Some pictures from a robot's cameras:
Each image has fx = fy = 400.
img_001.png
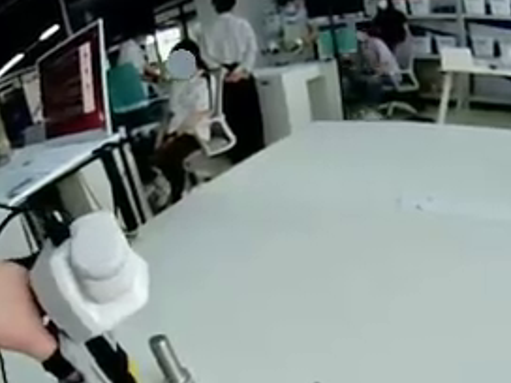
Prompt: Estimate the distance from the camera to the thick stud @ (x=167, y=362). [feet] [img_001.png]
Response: 1.1 feet.

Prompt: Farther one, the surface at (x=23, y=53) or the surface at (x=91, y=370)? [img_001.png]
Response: The surface at (x=23, y=53).

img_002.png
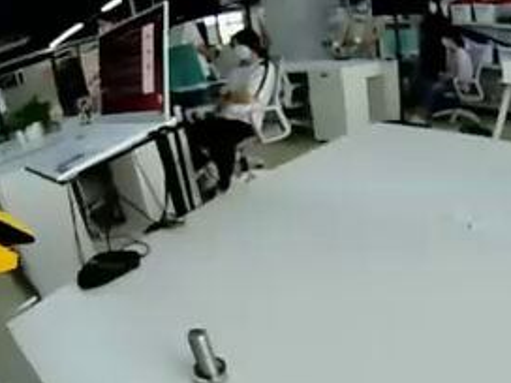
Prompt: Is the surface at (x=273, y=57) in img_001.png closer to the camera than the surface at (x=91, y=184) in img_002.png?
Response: No.

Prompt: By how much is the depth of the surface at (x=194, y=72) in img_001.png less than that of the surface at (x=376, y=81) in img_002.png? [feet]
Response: 3.7 feet.

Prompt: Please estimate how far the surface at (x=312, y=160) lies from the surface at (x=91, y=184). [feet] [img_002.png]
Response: 7.7 feet.

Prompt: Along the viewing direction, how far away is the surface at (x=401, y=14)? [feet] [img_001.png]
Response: 15.7 feet.

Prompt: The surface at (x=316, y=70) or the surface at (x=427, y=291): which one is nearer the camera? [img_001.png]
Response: The surface at (x=427, y=291).

